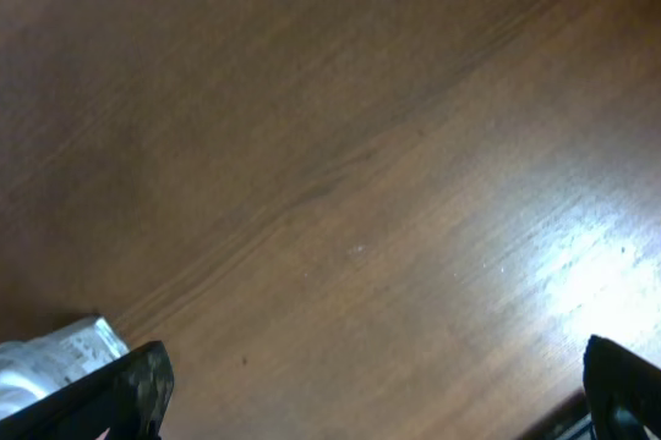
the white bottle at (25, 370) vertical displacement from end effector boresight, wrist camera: down by 13.5 cm
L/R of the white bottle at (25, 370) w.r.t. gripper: left
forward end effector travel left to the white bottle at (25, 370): 12.8 cm
